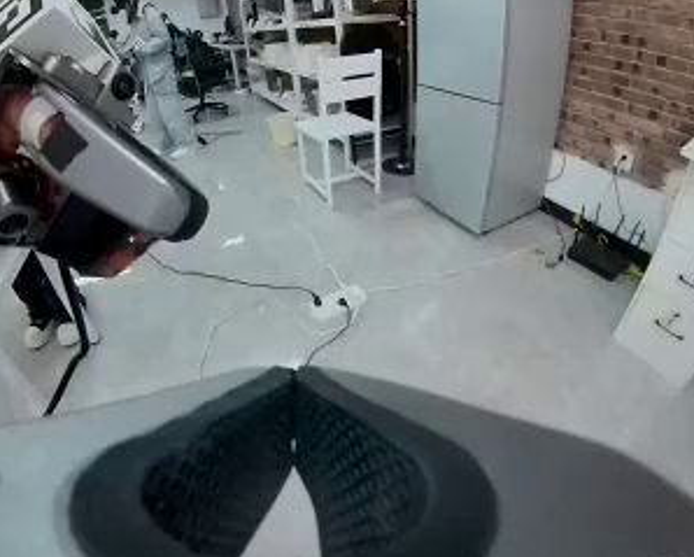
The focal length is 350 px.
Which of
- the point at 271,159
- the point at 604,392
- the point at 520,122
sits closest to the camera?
the point at 604,392

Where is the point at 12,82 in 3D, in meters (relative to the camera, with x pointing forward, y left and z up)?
(0.114, 0.171, 0.091)

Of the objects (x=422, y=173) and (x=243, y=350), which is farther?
(x=422, y=173)

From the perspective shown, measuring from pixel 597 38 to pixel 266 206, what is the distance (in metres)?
2.040

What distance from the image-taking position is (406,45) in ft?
6.658

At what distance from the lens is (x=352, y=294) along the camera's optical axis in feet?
4.995

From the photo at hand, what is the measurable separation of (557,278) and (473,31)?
1.158 m

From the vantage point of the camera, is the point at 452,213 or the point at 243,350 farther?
the point at 452,213

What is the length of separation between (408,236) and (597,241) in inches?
38.88

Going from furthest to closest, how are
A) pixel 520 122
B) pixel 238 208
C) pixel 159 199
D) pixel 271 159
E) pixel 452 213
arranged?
pixel 271 159, pixel 238 208, pixel 452 213, pixel 520 122, pixel 159 199

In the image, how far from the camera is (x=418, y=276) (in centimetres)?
163.1

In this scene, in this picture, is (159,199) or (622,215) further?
(622,215)

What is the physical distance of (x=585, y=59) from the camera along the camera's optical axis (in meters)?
1.393

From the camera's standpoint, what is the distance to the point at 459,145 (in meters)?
1.639

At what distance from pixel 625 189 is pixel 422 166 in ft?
3.486

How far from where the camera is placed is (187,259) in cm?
174.8

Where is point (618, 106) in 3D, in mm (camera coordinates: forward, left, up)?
(1374, -1334, 738)

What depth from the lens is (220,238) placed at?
1883mm

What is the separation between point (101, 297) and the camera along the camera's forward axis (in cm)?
153.3

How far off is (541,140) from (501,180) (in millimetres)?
328

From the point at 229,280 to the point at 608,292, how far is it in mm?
1740

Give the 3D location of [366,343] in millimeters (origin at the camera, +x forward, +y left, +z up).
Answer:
(1363, -75, -246)

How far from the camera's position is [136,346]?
133.6cm
